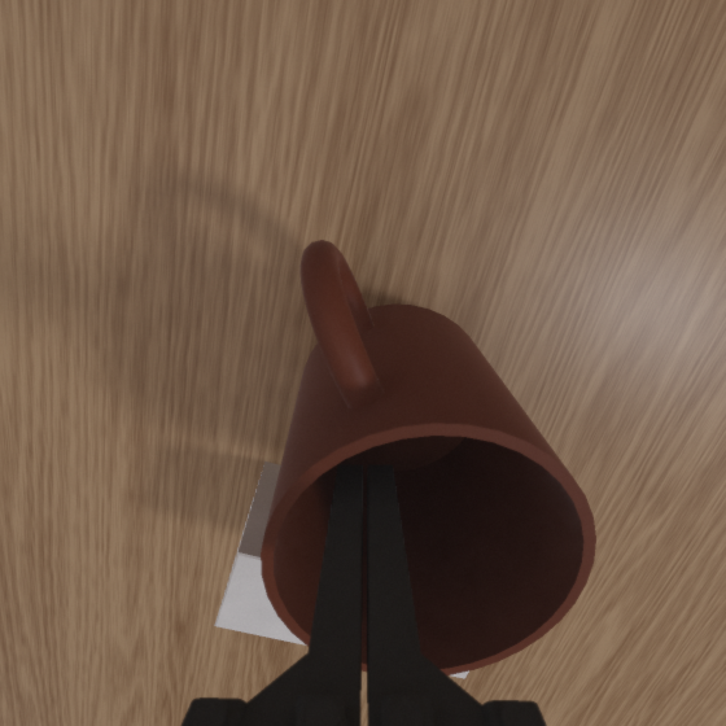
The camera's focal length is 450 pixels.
- Now find how far pixel 370,301 is from the mug @ 453,491. Round it. Tell me briefly.
- I'd say 8 cm.
- Give the depth of the mug @ 453,491 relative to the camera. Round it. Tell me briefly.
- Around 18 cm.
- Length of the straight line joining pixel 626,82 and pixel 606,651? Round it. Tell me briefly.
- I'd say 29 cm.
- Could you figure out which of pixel 370,301 and pixel 445,91 is farther away? Tell me briefly.
- Farther: pixel 370,301
- Tell me the distance from the viewpoint to pixel 606,651. Round it. Tell me briefly.
- 27 cm from the camera.
- How long would a straight line from pixel 673,350 to pixel 254,659 be? Round it. Tell me briefly.
- roughly 27 cm
- Depth reading at pixel 254,659? Round it. Tell me briefly.
- Close to 26 cm.
- Range to pixel 626,82? Round it. Tell me briefly.
- It's about 15 cm away.
